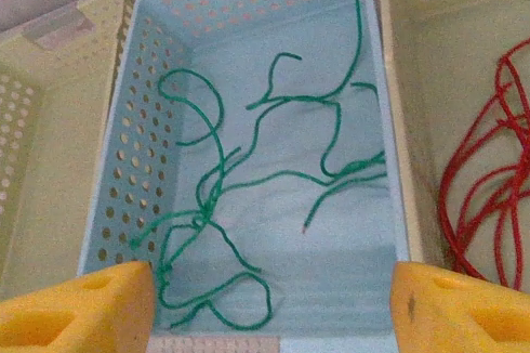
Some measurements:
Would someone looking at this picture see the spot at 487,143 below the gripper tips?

No.

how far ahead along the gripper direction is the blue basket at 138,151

9.1 in or so.

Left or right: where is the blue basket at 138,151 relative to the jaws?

The blue basket at 138,151? left.

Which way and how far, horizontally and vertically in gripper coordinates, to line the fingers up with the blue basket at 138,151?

The gripper should go 4.1 in to the left and 3.9 in down.

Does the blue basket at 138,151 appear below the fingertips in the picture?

No.

